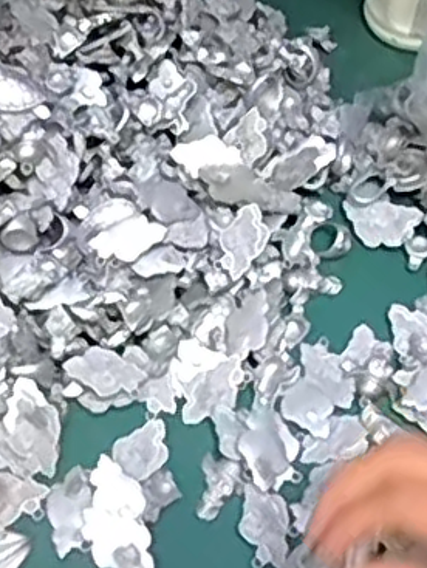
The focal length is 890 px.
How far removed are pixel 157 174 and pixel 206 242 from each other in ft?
0.145

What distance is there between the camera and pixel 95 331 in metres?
0.446

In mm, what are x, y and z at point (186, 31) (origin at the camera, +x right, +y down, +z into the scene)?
(-16, -149, 512)

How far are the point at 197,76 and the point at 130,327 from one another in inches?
5.73

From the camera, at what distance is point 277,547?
1.341ft

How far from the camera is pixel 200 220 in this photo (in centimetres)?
46.8

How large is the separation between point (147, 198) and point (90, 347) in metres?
0.080

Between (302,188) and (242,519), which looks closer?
(242,519)

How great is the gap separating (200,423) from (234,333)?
4.7 centimetres

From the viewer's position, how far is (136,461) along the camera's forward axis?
1.401 feet

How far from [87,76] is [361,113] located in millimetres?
171

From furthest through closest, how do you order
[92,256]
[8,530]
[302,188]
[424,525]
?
[302,188] > [92,256] > [8,530] > [424,525]

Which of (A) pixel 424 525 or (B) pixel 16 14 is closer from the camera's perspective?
(A) pixel 424 525

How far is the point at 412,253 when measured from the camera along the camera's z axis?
0.493 m

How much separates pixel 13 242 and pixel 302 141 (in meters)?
0.173

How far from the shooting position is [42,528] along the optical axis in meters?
0.412

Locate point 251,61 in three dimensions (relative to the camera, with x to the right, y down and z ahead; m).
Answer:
(0.023, -0.138, 0.540)

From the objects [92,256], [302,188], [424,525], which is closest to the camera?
[424,525]

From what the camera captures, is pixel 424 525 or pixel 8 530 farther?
pixel 8 530

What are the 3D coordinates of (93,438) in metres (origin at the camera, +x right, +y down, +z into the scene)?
(-0.057, 0.072, 0.433)

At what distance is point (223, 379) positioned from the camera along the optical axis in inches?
17.38

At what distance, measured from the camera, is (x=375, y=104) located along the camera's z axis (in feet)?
1.791

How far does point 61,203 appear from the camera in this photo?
0.451 m
